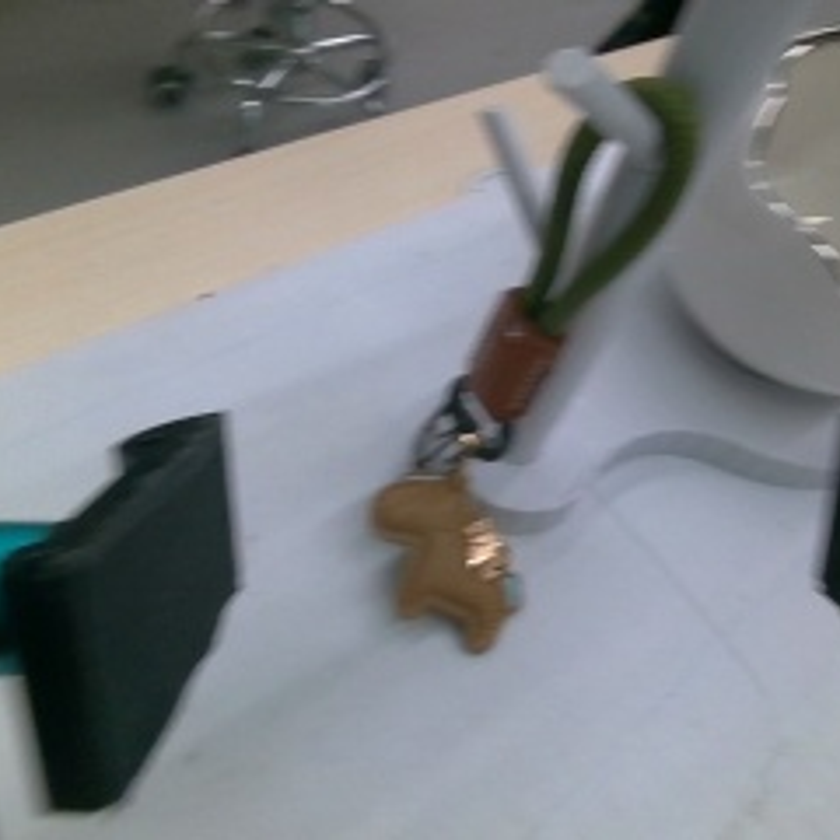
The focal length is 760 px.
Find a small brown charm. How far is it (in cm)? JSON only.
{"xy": [456, 586], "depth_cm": 22.8}
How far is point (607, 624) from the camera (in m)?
0.24
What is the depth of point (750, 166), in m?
0.23
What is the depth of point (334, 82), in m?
1.27
